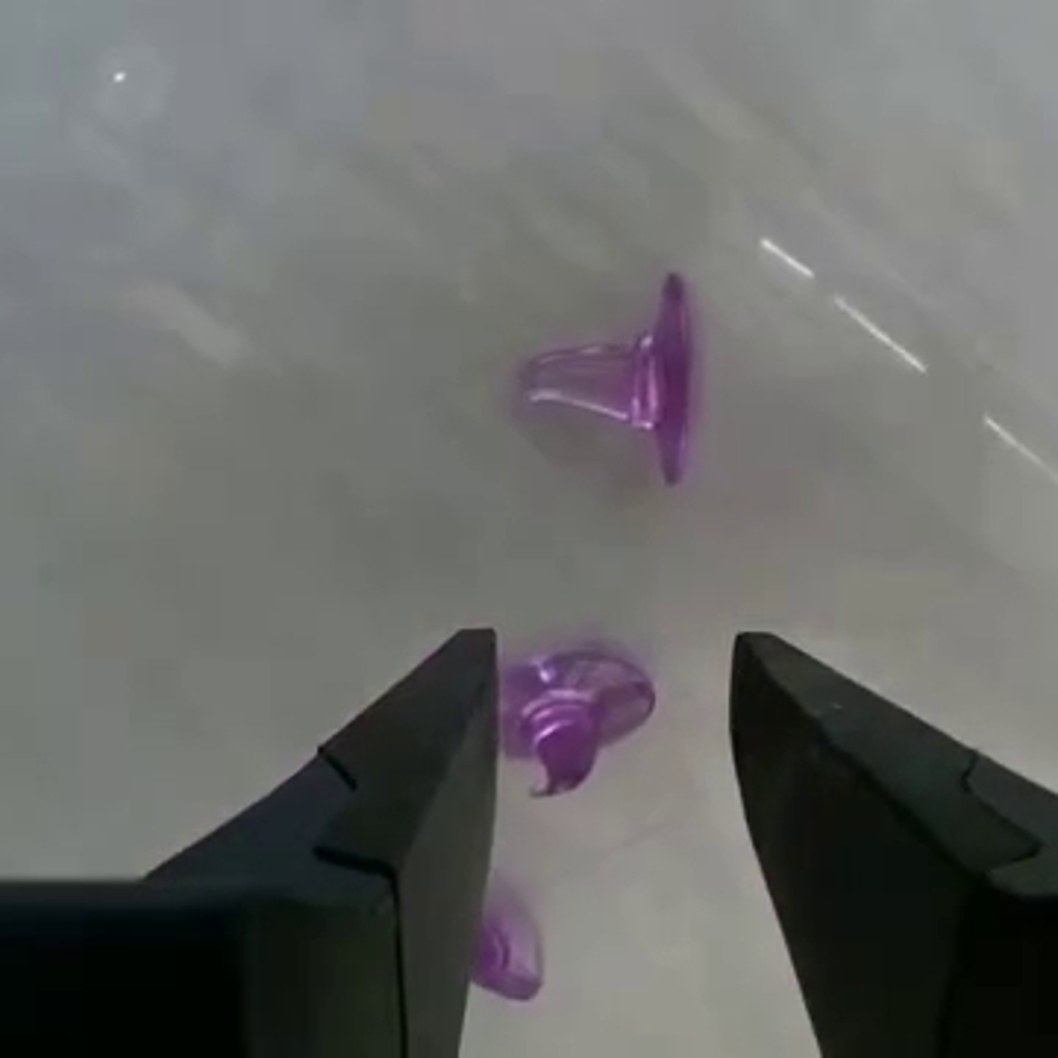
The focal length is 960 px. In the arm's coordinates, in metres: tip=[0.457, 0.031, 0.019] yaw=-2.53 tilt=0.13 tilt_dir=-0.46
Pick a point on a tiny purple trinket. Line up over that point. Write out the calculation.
Tiny purple trinket: at (574, 709)
Spot straight below the gripper: (639, 631)
Offset right in the picture ≈ -0.009 m
Offset up in the picture ≈ -0.011 m
Picture right, in the arm's axes = (cos(yaw), sin(yaw)) = (cos(-2.53), sin(-2.53)) = (-0.819, -0.574)
Picture up, in the arm's axes = (-sin(yaw), cos(yaw)) = (0.574, -0.819)
Move = offset right * picture right + offset up * picture up = -0.009 * (-0.819, -0.574) + (-0.011) * (0.574, -0.819) = (0.001, 0.014) m
New position = tip + move = (0.457, 0.031) + (0.001, 0.014) = (0.458, 0.045) m
Distance to move = sqrt(0.001^2 + 0.014^2) = 0.014 m
Lined up before moving (within 0.02 m)? 0.014 < 0.02, so yes
